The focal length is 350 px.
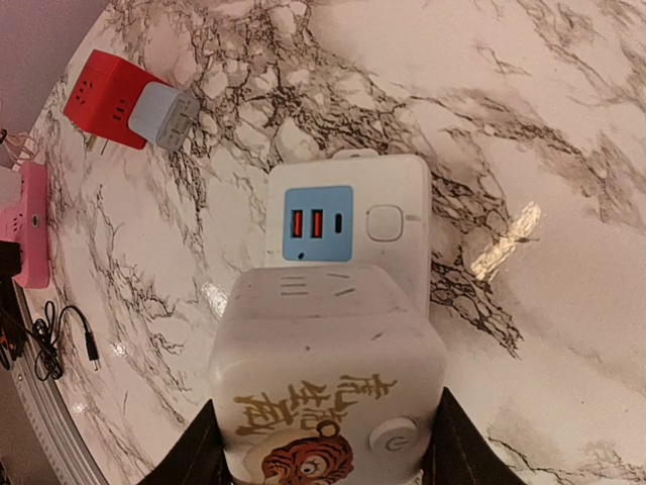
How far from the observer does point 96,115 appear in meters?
0.203

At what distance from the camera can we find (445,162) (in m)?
0.167

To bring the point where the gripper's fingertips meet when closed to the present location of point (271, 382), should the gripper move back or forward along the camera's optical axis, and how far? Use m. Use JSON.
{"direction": "back", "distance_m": 0.025}

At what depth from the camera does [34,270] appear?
0.292 m

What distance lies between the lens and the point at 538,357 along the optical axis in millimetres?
141

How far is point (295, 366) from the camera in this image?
0.069m

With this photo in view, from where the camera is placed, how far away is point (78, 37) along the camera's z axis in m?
0.352

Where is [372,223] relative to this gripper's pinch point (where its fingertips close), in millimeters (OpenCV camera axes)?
(24, -59, 55)

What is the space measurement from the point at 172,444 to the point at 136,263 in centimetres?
14.5

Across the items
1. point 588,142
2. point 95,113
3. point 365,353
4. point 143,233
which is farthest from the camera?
point 143,233

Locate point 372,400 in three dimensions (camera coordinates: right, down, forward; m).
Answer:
(0.013, 0.036, 0.072)

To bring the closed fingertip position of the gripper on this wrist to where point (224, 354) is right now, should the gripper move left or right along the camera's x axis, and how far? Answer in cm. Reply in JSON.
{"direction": "left", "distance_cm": 2.0}

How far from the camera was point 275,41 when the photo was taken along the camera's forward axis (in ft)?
0.700

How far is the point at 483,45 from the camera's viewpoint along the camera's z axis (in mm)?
160

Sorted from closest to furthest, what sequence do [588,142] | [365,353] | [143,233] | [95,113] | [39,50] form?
1. [365,353]
2. [588,142]
3. [95,113]
4. [143,233]
5. [39,50]

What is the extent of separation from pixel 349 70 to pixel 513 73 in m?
0.095

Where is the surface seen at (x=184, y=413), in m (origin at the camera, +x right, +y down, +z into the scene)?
(-0.095, 0.126, 0.220)

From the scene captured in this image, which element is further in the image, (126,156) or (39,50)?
(39,50)

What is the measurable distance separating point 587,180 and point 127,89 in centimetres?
29.5

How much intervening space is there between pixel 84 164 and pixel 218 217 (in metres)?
0.197

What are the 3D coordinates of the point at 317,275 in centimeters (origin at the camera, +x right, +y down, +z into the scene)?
(0.1, 1.1, 11.2)

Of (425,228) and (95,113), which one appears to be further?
(95,113)

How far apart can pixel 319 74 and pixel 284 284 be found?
0.490ft

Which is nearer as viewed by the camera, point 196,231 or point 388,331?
point 388,331

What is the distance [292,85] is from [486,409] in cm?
21.7

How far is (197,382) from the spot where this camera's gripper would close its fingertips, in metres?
0.154

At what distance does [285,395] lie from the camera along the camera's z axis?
0.228 feet
